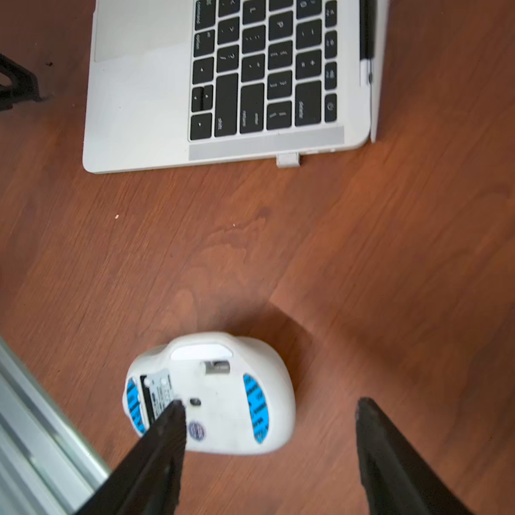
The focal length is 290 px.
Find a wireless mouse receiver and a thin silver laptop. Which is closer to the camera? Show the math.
Wireless mouse receiver: at (223, 372), depth ≈ 16.0 cm
Thin silver laptop: at (217, 81), depth ≈ 20.4 cm
Depths: 16.0 < 20.4
Closer: wireless mouse receiver
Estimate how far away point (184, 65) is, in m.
0.21
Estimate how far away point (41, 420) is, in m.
0.23
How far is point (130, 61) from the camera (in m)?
0.23
